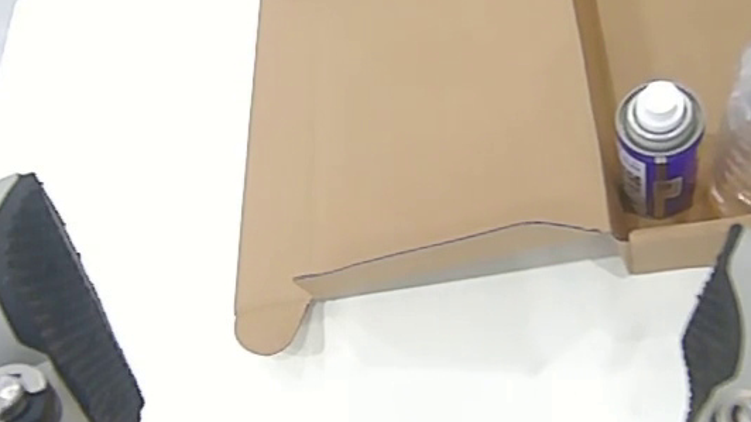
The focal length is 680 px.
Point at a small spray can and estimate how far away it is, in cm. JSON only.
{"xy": [659, 123], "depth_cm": 34.0}
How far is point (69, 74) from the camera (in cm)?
64.8
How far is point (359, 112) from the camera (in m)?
0.497
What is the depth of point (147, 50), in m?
0.625
